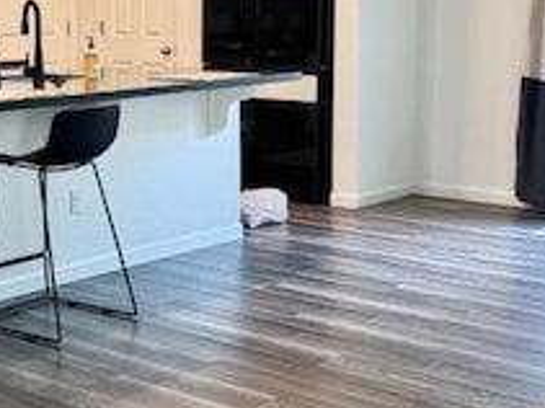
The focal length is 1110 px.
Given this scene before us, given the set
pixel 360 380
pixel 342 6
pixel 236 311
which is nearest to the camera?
pixel 360 380

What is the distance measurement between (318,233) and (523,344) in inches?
78.0

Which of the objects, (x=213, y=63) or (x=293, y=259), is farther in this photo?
(x=213, y=63)

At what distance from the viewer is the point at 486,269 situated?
5405 millimetres

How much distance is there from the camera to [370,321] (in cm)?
450

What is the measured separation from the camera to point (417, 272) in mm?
5311

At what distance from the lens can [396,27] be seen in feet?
23.0

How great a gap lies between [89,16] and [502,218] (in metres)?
3.15

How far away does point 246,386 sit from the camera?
3.72m

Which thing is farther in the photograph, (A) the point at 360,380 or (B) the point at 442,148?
(B) the point at 442,148

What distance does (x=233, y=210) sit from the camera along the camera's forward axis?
591 cm

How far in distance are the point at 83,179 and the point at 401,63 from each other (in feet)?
9.22

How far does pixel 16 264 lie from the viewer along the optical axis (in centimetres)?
463

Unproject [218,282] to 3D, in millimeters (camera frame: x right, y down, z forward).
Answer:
(-247, 348, 5015)

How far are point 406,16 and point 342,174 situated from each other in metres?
1.09

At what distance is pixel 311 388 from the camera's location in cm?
373

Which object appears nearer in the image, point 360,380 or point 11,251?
point 360,380

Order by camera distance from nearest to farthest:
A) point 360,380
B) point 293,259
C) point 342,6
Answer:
point 360,380 < point 293,259 < point 342,6

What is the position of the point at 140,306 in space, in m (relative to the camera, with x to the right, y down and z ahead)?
(-0.54, 0.42, 4.58)

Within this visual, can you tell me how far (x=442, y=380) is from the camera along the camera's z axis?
384cm

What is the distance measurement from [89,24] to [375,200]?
241cm

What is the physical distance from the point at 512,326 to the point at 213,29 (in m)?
3.29

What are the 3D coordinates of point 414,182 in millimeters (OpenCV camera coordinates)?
(899, -150, 7388)
